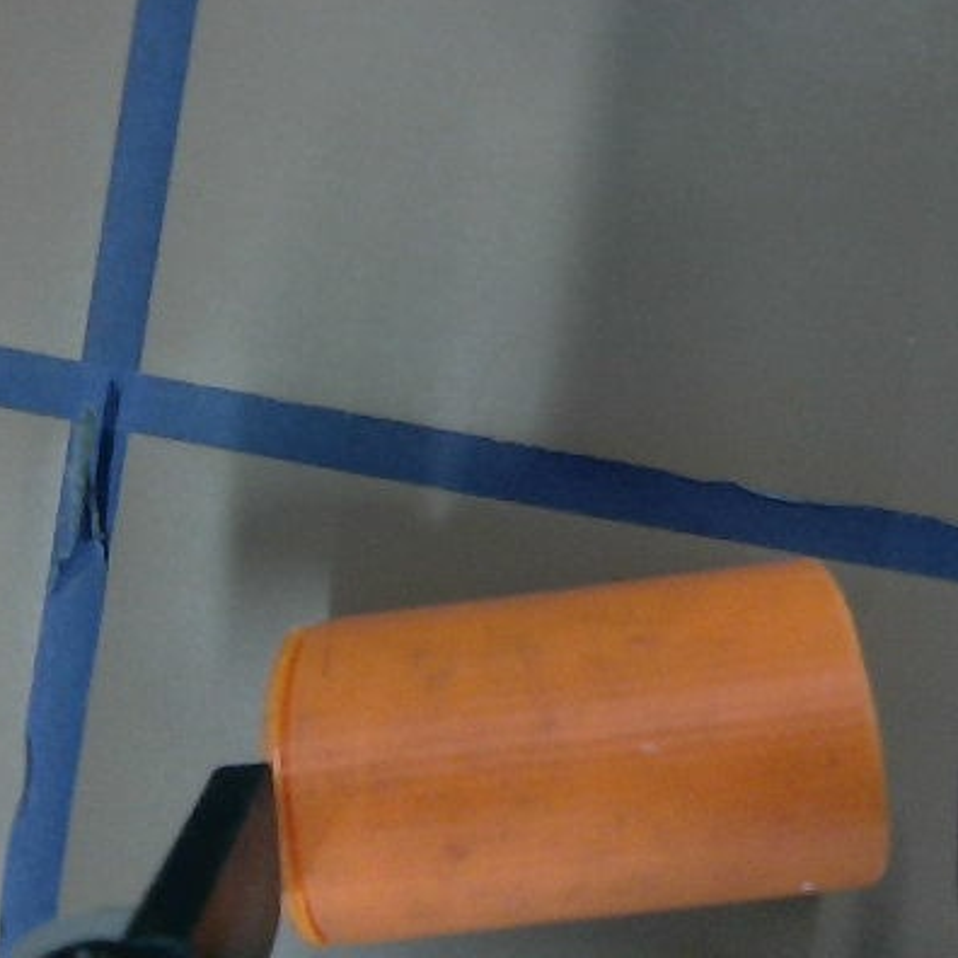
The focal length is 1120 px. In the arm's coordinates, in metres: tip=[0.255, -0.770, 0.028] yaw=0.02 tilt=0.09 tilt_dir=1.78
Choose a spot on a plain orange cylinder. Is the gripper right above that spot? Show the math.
Plain orange cylinder: pixel (642, 746)
Spot straight below the gripper: (609, 784)
Error right in the image ≈ 0.003 m
Error up in the image ≈ 0.011 m
Image right, in the arm's axes = (cos(yaw), sin(yaw)) = (cos(0.02), sin(0.02)) = (1.000, 0.020)
Image up, in the arm's axes = (-sin(yaw), cos(yaw)) = (-0.020, 1.000)
Move = error right × image right + error up × image up = 0.003 × (1.000, 0.020) + 0.011 × (-0.020, 1.000) = (0.003, 0.011) m
Target = tip + move = (0.255, -0.770) + (0.003, 0.011) = (0.258, -0.759) m
Distance to move = √(0.003² + 0.011²) = 0.011 m
Lined up (within 0.02 m)? 0.011 < 0.02, so yes
